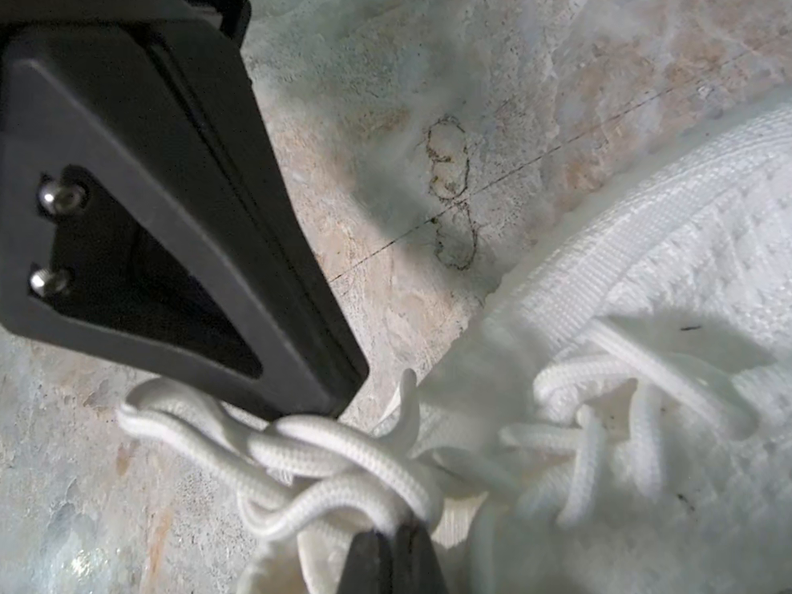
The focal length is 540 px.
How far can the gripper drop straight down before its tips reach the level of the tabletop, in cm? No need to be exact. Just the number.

7

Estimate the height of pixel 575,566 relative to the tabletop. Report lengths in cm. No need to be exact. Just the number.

6

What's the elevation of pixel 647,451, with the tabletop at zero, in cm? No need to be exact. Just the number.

5

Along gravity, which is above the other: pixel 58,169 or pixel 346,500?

pixel 58,169

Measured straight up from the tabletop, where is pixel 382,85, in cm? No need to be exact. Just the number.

0

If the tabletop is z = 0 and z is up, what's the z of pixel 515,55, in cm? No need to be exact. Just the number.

0

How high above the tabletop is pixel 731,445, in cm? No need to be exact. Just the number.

5

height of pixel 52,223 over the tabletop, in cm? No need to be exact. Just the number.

11

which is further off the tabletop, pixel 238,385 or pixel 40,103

pixel 40,103

